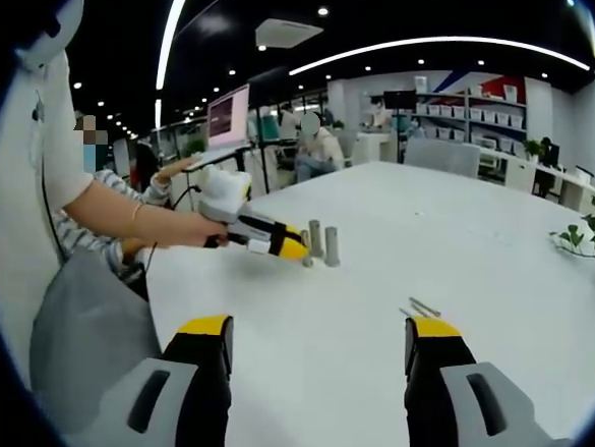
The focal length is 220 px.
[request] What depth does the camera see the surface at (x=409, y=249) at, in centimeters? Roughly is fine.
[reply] 36 centimeters.
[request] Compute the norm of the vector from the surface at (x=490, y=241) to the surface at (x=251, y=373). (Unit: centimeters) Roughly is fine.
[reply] 50 centimeters.
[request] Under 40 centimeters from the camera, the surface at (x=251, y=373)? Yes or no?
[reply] Yes.
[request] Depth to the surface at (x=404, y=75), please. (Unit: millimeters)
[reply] 4099 millimeters.
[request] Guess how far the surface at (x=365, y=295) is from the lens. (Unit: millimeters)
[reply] 277 millimeters.
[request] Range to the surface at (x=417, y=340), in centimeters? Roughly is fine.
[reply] 11 centimeters.
